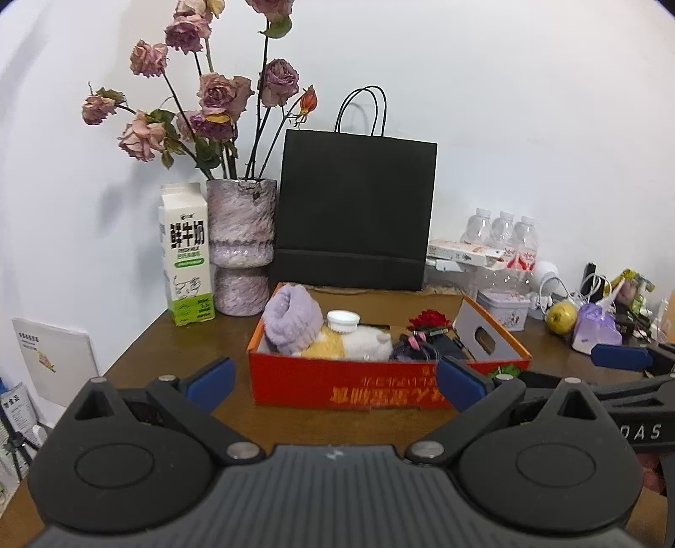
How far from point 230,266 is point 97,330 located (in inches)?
20.66

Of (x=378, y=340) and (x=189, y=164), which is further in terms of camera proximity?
(x=189, y=164)

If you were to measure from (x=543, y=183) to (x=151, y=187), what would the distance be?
0.892 meters

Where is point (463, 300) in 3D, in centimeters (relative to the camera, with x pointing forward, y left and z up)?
(53.0, -22.8, -3.4)

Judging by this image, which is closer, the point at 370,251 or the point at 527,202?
the point at 370,251

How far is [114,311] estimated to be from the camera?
65.1 centimetres

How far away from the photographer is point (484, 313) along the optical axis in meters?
0.453

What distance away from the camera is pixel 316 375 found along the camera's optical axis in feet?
1.020

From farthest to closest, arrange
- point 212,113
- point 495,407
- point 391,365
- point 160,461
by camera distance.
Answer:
point 212,113, point 391,365, point 495,407, point 160,461

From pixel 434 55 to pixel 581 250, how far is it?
2.025ft

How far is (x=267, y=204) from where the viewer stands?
50.2cm

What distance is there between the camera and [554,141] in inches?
22.41

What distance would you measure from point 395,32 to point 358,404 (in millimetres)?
681

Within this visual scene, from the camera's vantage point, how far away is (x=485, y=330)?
43.9 centimetres

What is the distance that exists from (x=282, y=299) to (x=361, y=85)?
450mm

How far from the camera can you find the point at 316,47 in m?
0.503

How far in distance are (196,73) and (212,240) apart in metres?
0.373

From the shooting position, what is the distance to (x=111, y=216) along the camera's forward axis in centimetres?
58.2

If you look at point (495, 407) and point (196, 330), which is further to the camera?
point (196, 330)

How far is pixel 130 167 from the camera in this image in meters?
0.554

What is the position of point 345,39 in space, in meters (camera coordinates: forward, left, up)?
(0.499, -0.020, 0.490)

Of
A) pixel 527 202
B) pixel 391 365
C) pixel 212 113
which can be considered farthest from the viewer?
pixel 527 202

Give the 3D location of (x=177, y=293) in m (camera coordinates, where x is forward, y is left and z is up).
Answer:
(0.467, 0.258, -0.020)
